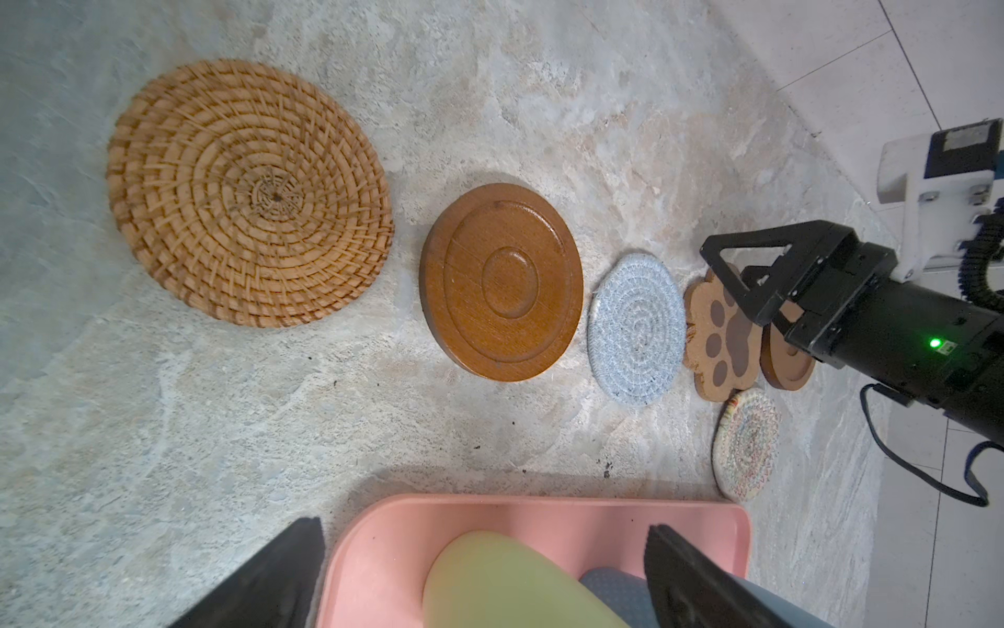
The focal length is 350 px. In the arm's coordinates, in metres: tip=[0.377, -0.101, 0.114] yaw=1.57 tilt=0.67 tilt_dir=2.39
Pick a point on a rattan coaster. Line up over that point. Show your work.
Rattan coaster: pixel (249, 192)
Spot straight below the gripper: (387, 436)
Error right in the image ≈ -0.061 m
Error up in the image ≈ 0.109 m
Image right, in the arm's axes = (cos(yaw), sin(yaw)) = (cos(1.57), sin(1.57)) = (0.001, 1.000)
Image up, in the arm's axes = (-sin(yaw), cos(yaw)) = (-1.000, 0.001)
Move = error right * image right + error up * image up = -0.061 * (0.001, 1.000) + 0.109 * (-1.000, 0.001) = (-0.109, -0.061) m
Goal = tip + move = (0.377, -0.101) + (-0.109, -0.061) = (0.268, -0.162) m
Distance to move = sqrt((-0.109)^2 + (-0.061)^2) = 0.125 m
Lined up already (within 0.02 m)? 0.125 >= 0.02, so no
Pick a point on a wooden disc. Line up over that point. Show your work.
Wooden disc: pixel (500, 271)
Spot straight below the gripper: (387, 436)
Error right in the image ≈ 0.065 m
Error up in the image ≈ 0.086 m
Image right, in the arm's axes = (cos(yaw), sin(yaw)) = (cos(1.57), sin(1.57)) = (0.001, 1.000)
Image up, in the arm's axes = (-sin(yaw), cos(yaw)) = (-1.000, 0.001)
Move = error right * image right + error up * image up = 0.065 * (0.001, 1.000) + 0.086 * (-1.000, 0.001) = (-0.086, 0.065) m
Goal = tip + move = (0.377, -0.101) + (-0.086, 0.065) = (0.291, -0.036) m
Distance to move = sqrt((-0.086)^2 + 0.065^2) = 0.108 m
Lined up already (within 0.02 m)? 0.108 >= 0.02, so no
